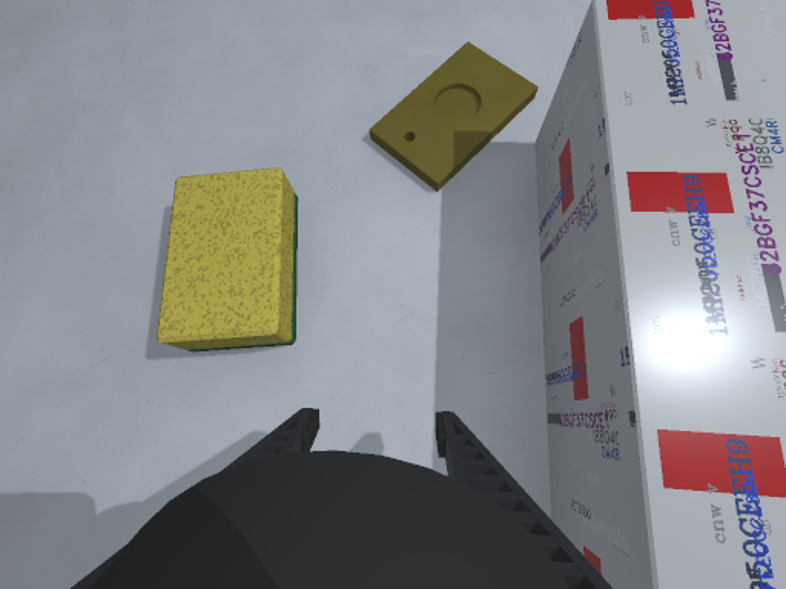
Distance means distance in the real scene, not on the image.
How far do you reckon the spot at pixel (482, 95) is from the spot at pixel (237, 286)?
~0.168m
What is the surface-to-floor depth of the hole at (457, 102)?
~0.004m
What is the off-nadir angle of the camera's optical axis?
~18°
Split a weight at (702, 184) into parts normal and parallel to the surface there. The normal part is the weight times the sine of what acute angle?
~90°
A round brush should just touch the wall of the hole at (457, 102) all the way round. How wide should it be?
~0.026m
